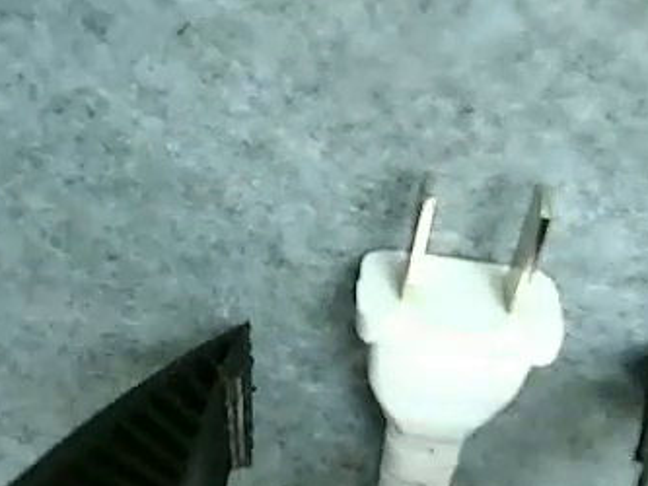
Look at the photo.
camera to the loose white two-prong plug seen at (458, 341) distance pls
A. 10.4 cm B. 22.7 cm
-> A. 10.4 cm
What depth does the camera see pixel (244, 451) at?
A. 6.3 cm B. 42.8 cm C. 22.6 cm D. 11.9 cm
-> D. 11.9 cm
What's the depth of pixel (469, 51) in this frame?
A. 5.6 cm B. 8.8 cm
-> B. 8.8 cm
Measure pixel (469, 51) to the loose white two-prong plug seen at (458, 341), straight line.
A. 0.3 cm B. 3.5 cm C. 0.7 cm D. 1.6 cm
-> B. 3.5 cm
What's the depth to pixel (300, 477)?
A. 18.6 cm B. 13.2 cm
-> B. 13.2 cm
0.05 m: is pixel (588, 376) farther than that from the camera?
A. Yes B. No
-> A. Yes
